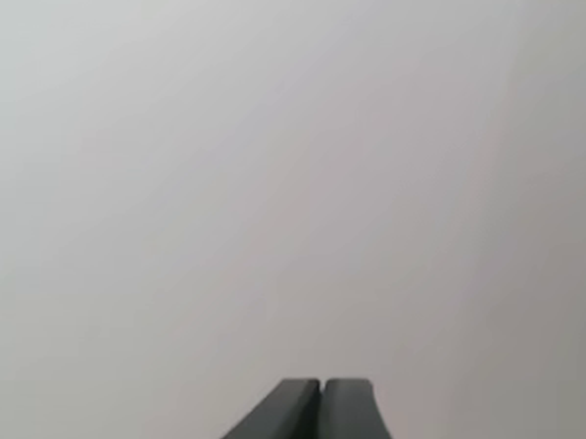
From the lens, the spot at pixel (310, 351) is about 0.547 m away.
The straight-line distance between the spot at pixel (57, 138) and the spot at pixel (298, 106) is 0.158 m.
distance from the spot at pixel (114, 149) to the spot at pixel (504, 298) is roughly 0.297 m
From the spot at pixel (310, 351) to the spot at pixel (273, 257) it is 0.073 m.
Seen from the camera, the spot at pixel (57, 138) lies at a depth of 0.517 m.
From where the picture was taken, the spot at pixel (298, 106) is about 0.533 m away.
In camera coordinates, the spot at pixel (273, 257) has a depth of 0.539 m.
